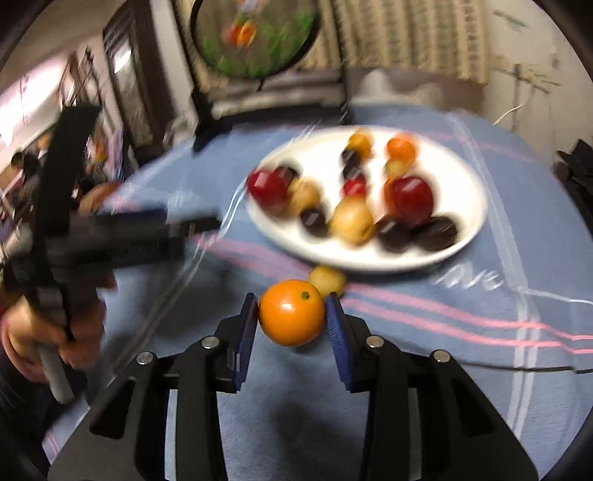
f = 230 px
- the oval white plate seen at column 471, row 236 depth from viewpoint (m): 0.14
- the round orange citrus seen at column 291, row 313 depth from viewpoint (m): 0.11
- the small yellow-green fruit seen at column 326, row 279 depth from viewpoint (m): 0.16
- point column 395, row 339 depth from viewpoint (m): 0.13
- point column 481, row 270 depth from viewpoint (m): 0.14
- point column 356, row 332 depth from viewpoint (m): 0.09
